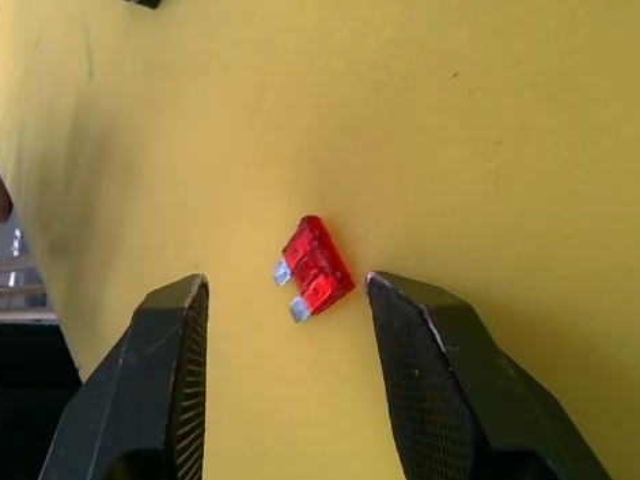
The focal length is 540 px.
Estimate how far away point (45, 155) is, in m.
0.316
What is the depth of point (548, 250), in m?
0.081
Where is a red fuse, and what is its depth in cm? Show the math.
Position in the image: (317, 265)
Edge pixels: (292, 236), (328, 308)
Size in the image = sqrt((328 - 292)^2 + (308 - 236)^2) = 80 px
Real size: about 1.9 cm
Distance from the camera = focal length * real size / size in the image = 540 * 1.9 / 80 = 12.8 cm
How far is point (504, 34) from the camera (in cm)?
8.7
